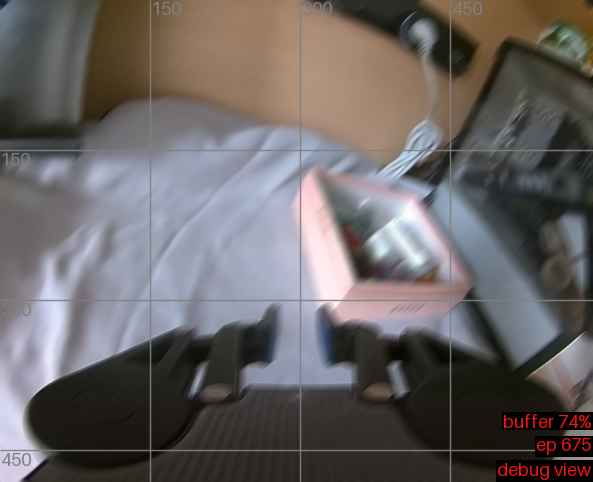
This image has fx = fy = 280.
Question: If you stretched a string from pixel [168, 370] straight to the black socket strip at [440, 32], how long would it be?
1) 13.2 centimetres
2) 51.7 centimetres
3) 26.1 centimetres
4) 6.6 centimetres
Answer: 2)

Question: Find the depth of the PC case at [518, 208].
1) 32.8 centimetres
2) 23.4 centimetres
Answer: 1)

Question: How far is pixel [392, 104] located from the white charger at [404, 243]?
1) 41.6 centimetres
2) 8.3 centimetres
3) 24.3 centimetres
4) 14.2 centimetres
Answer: 3)

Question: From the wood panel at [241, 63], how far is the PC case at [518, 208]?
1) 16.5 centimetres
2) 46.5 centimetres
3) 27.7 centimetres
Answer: 2)

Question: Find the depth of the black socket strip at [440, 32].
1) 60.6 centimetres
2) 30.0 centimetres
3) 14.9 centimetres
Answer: 2)

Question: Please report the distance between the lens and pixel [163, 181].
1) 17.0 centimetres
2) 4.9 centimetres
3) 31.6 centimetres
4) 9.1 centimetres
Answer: 3)

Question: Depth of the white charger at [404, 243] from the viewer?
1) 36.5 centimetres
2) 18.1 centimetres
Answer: 1)

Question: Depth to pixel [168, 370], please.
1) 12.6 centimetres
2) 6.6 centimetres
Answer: 2)

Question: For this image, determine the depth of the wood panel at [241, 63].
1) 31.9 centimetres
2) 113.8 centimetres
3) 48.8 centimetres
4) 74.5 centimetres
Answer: 1)

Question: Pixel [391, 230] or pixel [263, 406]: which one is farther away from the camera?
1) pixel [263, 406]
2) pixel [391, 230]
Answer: 2)

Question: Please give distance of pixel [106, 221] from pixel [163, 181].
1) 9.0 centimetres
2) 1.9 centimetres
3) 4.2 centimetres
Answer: 1)

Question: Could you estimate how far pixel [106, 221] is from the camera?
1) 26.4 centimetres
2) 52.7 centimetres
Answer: 1)

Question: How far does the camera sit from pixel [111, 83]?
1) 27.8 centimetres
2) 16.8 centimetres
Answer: 1)

